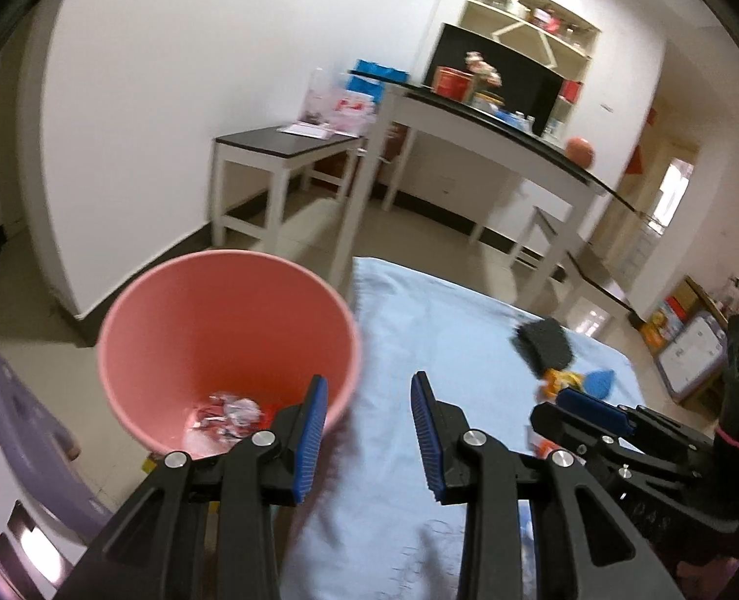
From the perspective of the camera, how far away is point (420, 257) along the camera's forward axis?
1.537 m

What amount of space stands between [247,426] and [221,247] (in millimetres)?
985

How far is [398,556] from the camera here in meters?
0.151

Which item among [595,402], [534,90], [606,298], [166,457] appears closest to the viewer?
[166,457]

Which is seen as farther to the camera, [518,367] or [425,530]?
[518,367]

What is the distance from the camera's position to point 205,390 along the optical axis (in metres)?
0.345

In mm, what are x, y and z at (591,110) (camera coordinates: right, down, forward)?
(1418, -1225, 1224)

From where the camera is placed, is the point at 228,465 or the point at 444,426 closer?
the point at 228,465

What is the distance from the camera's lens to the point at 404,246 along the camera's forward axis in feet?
5.138

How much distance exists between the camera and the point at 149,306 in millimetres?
233

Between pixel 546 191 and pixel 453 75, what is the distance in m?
0.978

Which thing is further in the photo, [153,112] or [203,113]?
[203,113]

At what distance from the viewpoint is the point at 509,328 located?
0.391 meters

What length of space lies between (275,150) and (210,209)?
376mm

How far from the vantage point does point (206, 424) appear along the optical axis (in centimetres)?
31.6

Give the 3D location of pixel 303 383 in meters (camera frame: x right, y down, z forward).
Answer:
(-0.075, 0.095, 0.327)

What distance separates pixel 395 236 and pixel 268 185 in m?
0.738

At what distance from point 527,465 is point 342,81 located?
190.1 centimetres

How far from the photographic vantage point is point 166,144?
25.15 inches

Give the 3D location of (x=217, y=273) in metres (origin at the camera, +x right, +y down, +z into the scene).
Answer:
(-0.161, -0.028, 0.289)

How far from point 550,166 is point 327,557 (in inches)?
34.12

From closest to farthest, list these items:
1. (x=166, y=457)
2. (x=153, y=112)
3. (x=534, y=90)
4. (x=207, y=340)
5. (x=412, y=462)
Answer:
(x=166, y=457) < (x=412, y=462) < (x=207, y=340) < (x=153, y=112) < (x=534, y=90)

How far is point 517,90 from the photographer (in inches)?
45.15
